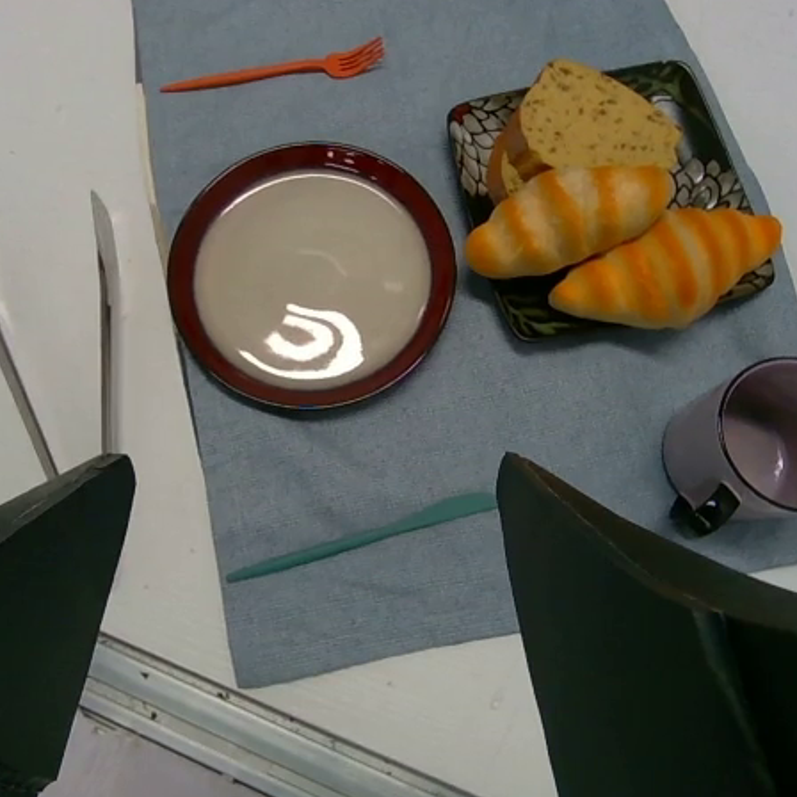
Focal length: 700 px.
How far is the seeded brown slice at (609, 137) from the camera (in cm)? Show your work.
Real span: about 10.1 cm
Endpoints: (529, 92), (662, 168)
Span in the image = sqrt((662 - 529)^2 + (168 - 92)^2) = 153 px
Distance = focal length * real span / span in the image = 700 * 10.1 / 153 = 46.2 cm
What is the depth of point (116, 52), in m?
0.563
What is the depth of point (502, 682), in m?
0.440
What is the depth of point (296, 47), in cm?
55.4
